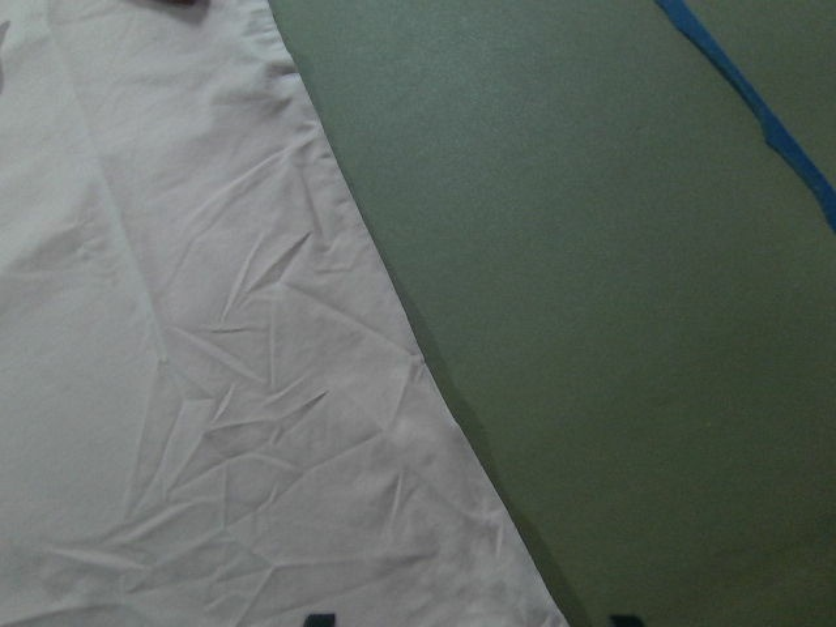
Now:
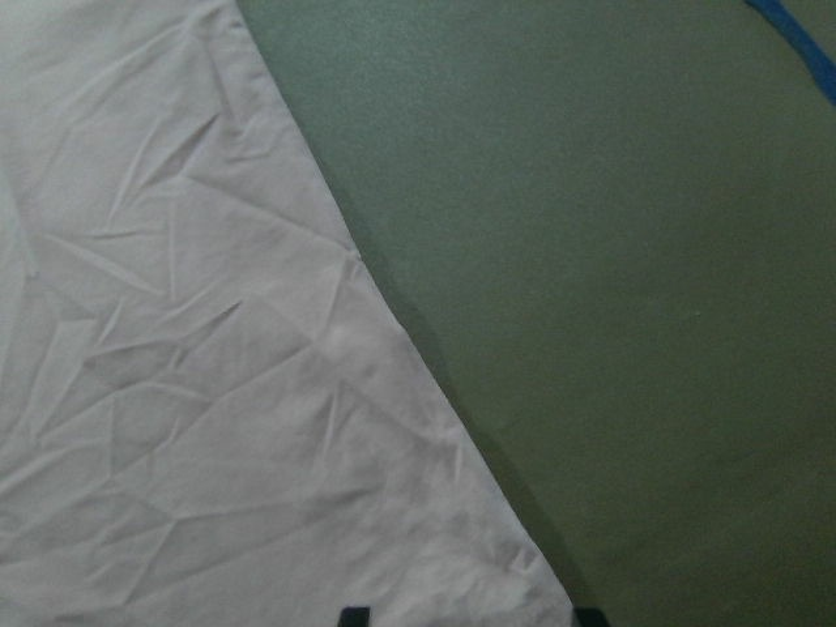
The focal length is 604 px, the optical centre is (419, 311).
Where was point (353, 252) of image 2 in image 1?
[418, 357]
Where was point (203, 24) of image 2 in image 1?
[298, 154]
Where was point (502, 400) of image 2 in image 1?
[538, 488]
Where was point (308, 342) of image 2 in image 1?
[380, 430]
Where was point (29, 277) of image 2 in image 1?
[161, 362]
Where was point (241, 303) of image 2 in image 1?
[326, 393]
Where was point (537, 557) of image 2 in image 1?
[561, 623]
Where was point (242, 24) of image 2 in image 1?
[330, 154]
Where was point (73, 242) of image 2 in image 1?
[195, 335]
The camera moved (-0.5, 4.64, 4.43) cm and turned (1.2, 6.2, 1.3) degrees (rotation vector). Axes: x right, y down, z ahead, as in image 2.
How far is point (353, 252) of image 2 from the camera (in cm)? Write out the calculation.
Match in image 1: (418, 357)
Lens distortion: small
Without the rotation = (418, 357) rotated by (-1.2, -6.2, -1.3) degrees = (354, 371)
Disparity in y = 371 − 252 = 119 px
Pixels from centre = 371 − 311 = 60 px
Depth = (focal length × move down − pixels from centre × move ahead) / disparity = (604 × 4.64 − 60 × 4.43) / 119 = (2802.56 − 265.8) / 119 = 2536.76 / 119 = 21.3 cm
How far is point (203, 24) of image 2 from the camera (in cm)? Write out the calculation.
Match in image 1: (298, 154)
Lens distortion: small
Without the rotation = (298, 154) rotated by (-1.2, -6.2, -1.3) degrees = (226, 167)
Disparity in y = 167 − 24 = 143 px
Pixels from centre = 167 − 311 = -144 px
Depth = (focal length × move down − pixels from centre × move ahead) / disparity = (604 × 4.64 − (-144) × 4.43) / 143 = (2802.56 − (-637.92)) / 143 = 3440.48 / 143 = 24.1 cm
